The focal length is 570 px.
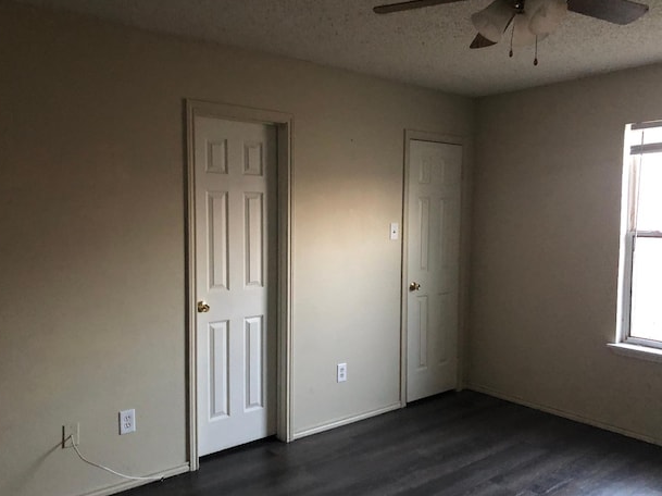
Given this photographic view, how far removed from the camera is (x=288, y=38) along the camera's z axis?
9.99ft

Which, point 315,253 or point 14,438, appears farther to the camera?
point 315,253

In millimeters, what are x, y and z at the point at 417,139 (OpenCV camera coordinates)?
(639, -794, 4174)

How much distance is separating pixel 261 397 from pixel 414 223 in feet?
5.53

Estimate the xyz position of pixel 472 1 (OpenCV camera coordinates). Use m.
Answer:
(0.62, -1.07, 2.48)

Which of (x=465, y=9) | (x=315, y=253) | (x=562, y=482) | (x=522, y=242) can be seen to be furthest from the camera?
(x=522, y=242)

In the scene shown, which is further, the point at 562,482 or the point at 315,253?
the point at 315,253

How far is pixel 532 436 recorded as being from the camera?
370 cm

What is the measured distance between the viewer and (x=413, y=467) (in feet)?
10.7

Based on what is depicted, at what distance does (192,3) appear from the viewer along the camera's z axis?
2.54 m

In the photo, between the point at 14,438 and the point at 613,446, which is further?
the point at 613,446

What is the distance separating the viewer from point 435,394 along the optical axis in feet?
14.7

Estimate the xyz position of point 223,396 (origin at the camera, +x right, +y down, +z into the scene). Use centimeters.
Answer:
(-64, 89, 338)

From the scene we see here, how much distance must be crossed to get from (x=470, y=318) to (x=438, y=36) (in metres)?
2.45

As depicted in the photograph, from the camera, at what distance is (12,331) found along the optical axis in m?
2.58

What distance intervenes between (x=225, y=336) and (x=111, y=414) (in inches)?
30.1

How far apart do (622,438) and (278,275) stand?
2454 mm

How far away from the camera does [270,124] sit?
3455mm

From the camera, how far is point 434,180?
170 inches

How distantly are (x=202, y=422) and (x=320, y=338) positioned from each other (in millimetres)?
892

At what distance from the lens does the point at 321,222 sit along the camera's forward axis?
3.65 m

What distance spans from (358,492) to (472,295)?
2.16 metres

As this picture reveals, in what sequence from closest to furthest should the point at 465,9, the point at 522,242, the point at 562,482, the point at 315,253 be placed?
the point at 465,9 < the point at 562,482 < the point at 315,253 < the point at 522,242
